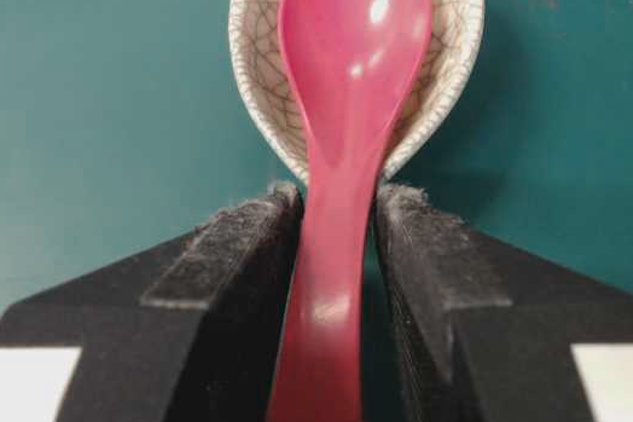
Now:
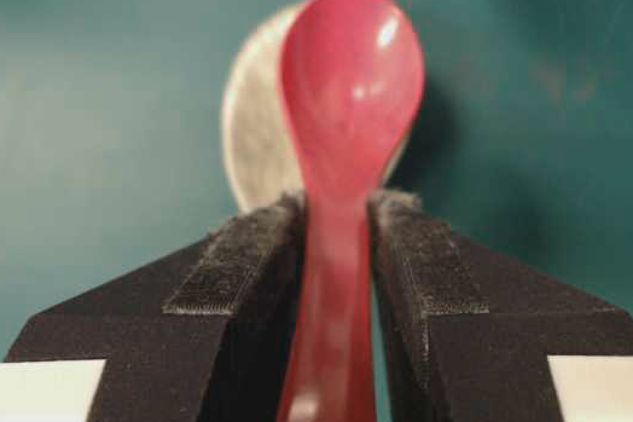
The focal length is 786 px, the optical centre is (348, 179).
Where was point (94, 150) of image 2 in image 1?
[44, 121]
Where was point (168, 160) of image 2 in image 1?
[148, 123]
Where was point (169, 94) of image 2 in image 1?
[144, 50]
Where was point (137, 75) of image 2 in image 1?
[99, 32]
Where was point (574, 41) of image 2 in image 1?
out of view
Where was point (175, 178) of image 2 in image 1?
[160, 143]
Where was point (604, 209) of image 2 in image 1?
out of view
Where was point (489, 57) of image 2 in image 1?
out of view
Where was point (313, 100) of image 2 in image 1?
moved
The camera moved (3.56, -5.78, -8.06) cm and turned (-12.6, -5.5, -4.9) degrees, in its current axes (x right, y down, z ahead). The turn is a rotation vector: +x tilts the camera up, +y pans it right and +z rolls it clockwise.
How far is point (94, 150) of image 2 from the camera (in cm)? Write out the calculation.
Match in image 1: (44, 121)
Lens distortion: small
Without the rotation = (44, 121) rotated by (12.6, 5.5, 4.9) degrees = (130, -77)
Disparity in y = -77 - 150 = -227 px
Pixels from centre = -77 - 179 = -256 px
Depth = (focal length · move down - pixels from centre · move ahead) / disparity = (786 · (-5.78) - (-256) · (-8.06)) / (-227) = (-4543.08 - 2063.36) / (-227) = -6606.44 / (-227) = 29.1 cm
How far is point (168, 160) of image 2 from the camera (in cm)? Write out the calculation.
Match in image 1: (148, 123)
Lens distortion: small
Without the rotation = (148, 123) rotated by (12.6, 5.5, 4.9) degrees = (233, -68)
Disparity in y = -68 - 160 = -228 px
Pixels from centre = -68 - 179 = -247 px
Depth = (focal length · move down - pixels from centre · move ahead) / disparity = (786 · (-5.78) - (-247) · (-8.06)) / (-228) = (-4543.08 - 1990.82) / (-228) = -6533.9 / (-228) = 28.7 cm
